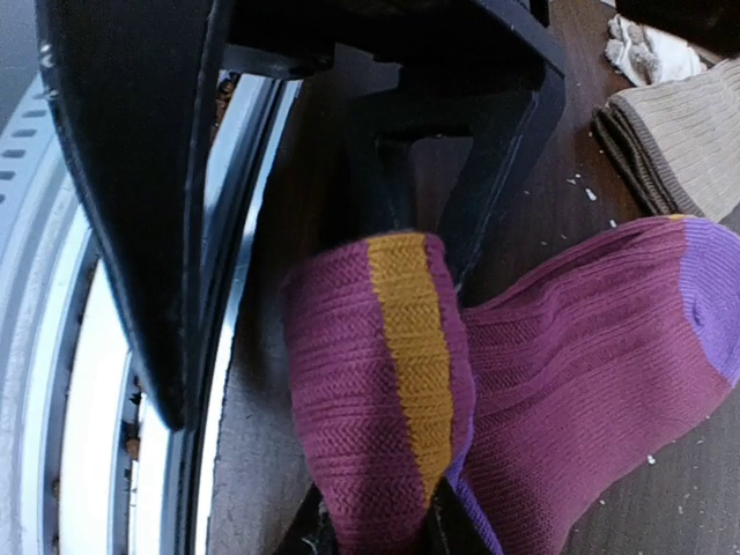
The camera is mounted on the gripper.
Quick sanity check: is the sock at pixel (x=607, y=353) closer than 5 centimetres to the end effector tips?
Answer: no
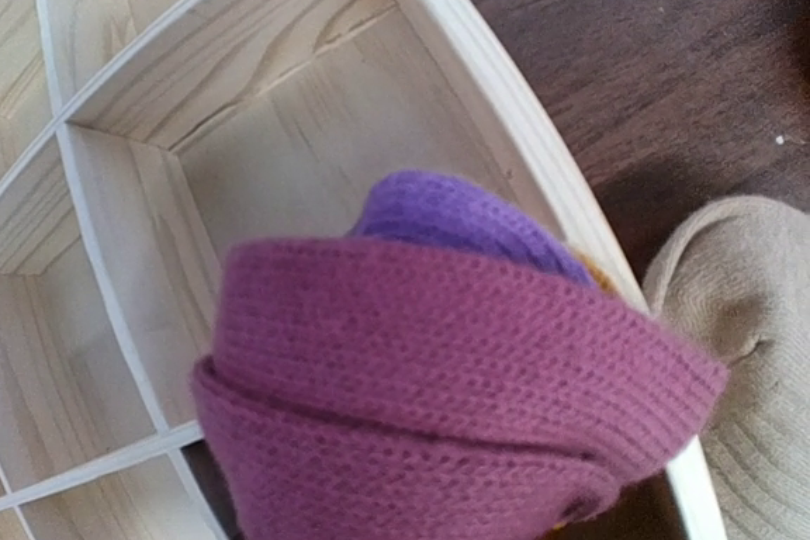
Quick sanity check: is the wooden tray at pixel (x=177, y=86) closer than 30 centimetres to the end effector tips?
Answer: yes
